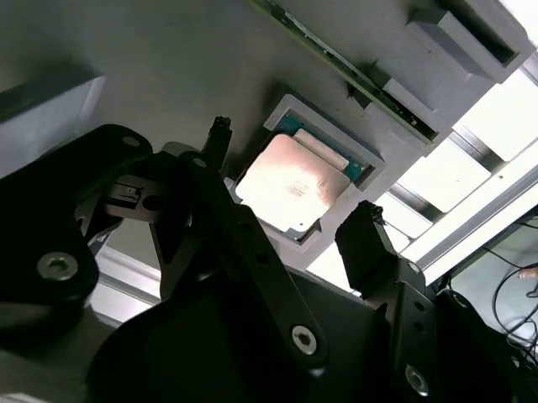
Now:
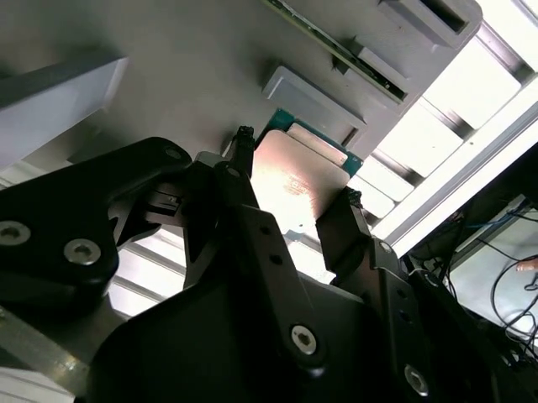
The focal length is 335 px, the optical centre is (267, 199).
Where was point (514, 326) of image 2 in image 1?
[515, 333]
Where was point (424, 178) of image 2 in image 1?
[444, 214]
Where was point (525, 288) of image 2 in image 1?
[527, 295]
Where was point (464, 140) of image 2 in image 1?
[492, 173]
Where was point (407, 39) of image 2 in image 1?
[436, 64]
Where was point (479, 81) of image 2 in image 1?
[515, 112]
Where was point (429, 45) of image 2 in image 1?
[462, 74]
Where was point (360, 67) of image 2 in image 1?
[383, 100]
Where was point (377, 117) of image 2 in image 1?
[397, 154]
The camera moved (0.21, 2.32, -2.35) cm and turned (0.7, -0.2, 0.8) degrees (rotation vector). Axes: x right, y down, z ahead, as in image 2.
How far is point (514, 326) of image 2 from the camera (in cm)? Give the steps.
Match in image 1: (515, 333)
Lens distortion: small
With the camera's turn undone = (515, 333) rotated by (-0.7, 0.2, -0.8) degrees = (520, 335)
Disparity in y = 335 − 326 = 9 px, too small to triangulate
Depth by eye ≈ 136.1 cm
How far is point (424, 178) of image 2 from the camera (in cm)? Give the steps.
Match in image 1: (444, 214)
Lens distortion: small
With the camera's turn undone = (444, 214) rotated by (-0.7, 0.2, -0.8) degrees = (446, 216)
Disparity in y = 216 − 178 = 38 px
Pixels from centre = 216 − 199 = 17 px
Depth = (focal length × move down − pixels from centre × move ahead) / disparity = (335 × 2.32 − 17 × (-2.35)) / 38 = (777.2 − (-39.95)) / 38 = 817.15 / 38 = 21.5 cm
